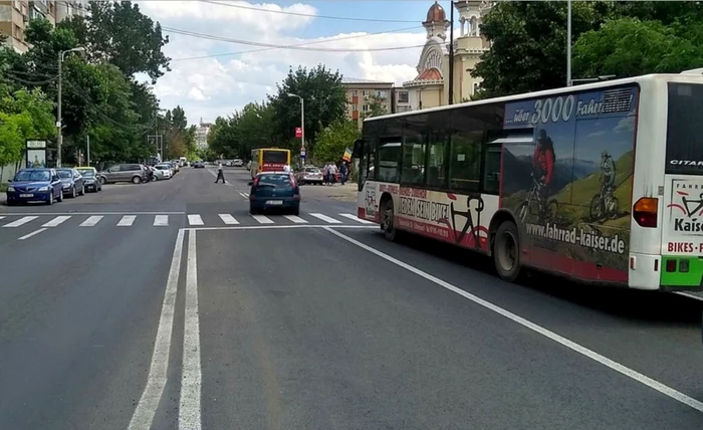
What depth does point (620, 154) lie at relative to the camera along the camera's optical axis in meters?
9.56

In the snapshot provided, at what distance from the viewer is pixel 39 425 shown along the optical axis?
5.61 metres

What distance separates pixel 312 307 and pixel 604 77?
594 cm

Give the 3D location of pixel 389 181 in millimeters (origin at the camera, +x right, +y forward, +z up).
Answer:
(902, 18797, 806)

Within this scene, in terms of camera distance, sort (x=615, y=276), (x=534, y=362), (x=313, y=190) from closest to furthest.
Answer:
(x=534, y=362) → (x=615, y=276) → (x=313, y=190)

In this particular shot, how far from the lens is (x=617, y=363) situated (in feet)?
24.5

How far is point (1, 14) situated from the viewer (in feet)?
216

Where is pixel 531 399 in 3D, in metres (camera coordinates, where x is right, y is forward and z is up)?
(1.43, 6.24, -1.47)

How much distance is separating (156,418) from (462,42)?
72164 mm

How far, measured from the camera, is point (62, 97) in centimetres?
6069

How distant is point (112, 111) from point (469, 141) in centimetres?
6809

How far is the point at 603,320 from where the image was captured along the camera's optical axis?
9.60 meters

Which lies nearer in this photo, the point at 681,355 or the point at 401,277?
the point at 681,355

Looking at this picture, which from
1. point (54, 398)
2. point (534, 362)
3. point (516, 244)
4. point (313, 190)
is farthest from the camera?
point (313, 190)

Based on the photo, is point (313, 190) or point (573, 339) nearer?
point (573, 339)

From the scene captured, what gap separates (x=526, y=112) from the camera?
11906 mm

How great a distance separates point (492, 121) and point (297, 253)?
5.08 m

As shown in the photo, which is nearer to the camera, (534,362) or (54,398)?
(54,398)

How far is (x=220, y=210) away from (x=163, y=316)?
20658 mm

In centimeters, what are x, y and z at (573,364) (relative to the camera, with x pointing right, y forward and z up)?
(209, 738, -140)

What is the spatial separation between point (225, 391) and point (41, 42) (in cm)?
6041

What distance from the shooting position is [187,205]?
33.3m

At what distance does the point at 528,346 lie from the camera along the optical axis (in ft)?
26.6
